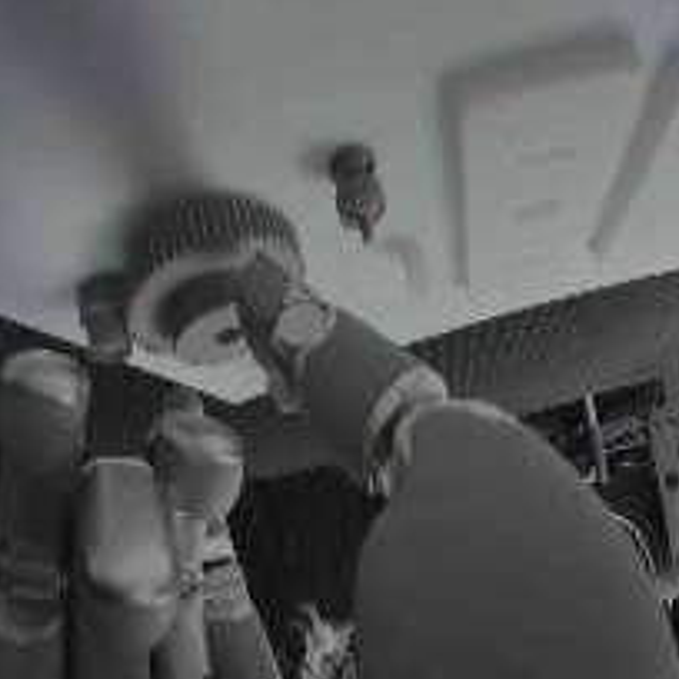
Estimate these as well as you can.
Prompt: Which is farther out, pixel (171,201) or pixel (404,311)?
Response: Pixel (404,311).

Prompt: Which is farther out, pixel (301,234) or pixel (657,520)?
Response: Pixel (657,520).

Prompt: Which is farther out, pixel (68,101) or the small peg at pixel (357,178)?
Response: The small peg at pixel (357,178).

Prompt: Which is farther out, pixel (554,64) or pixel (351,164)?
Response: Pixel (351,164).

